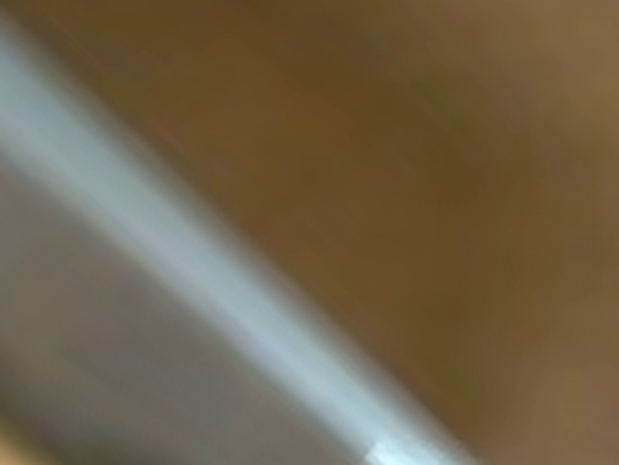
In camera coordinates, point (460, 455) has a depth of 10.9 inches.
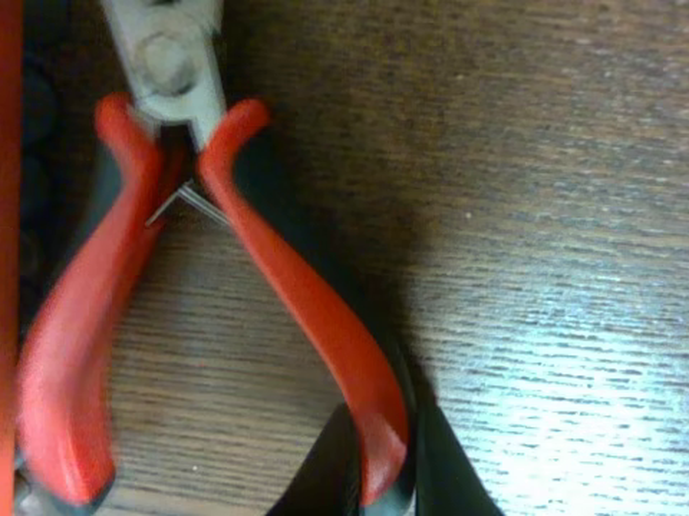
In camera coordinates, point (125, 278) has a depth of 3.4 inches.
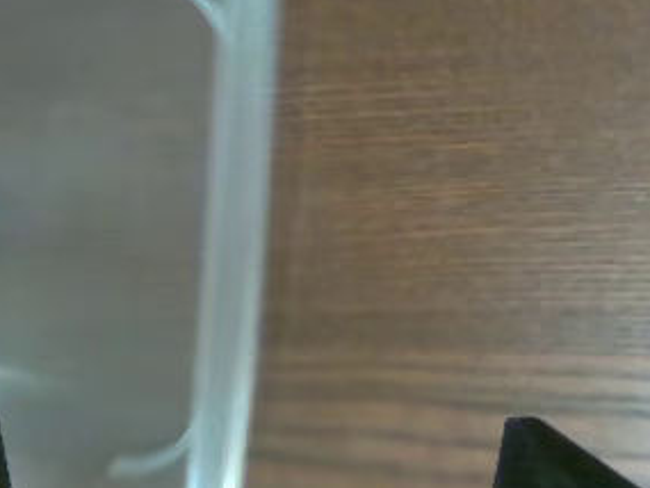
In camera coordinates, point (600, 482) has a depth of 3.1 inches.
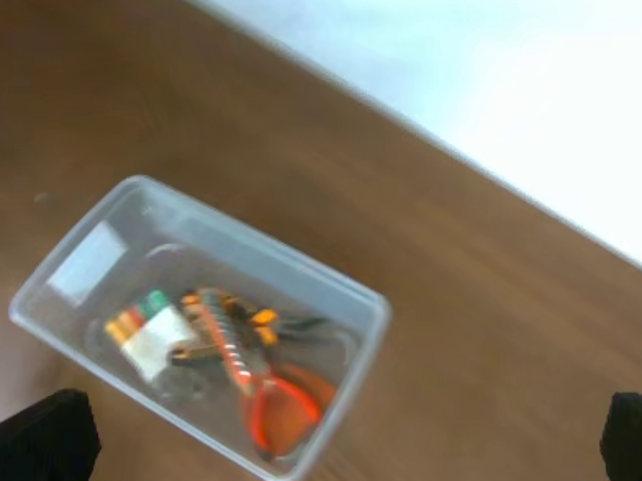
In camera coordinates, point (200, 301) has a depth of 23.1 inches.
